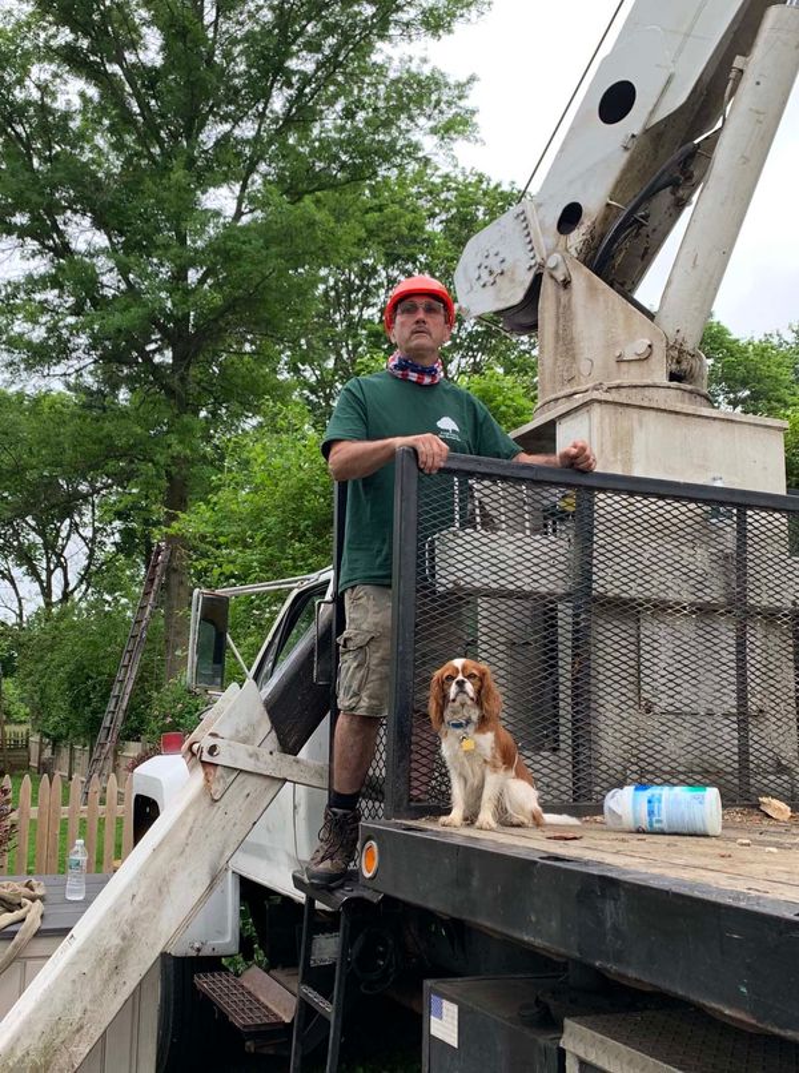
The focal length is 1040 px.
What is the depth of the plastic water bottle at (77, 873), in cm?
443.0
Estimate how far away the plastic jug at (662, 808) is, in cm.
262.1
